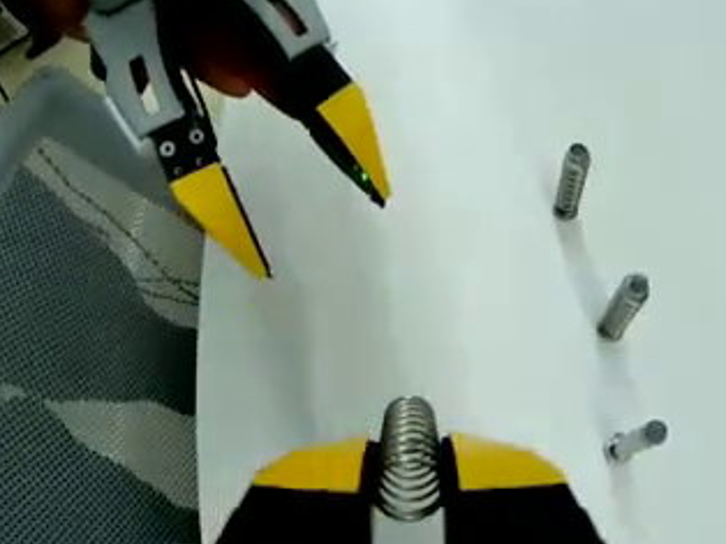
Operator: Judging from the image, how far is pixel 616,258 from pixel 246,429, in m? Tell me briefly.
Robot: Going straight from pixel 616,258 to pixel 246,429 covers 0.238 m.
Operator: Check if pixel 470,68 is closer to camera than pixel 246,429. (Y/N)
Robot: N
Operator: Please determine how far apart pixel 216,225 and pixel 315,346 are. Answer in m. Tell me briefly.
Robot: In the real scene, pixel 216,225 and pixel 315,346 are separated by 0.127 m, point to point.
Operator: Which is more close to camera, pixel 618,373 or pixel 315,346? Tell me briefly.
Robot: Of the two, pixel 618,373 and pixel 315,346, the one nearest the camera is pixel 618,373.
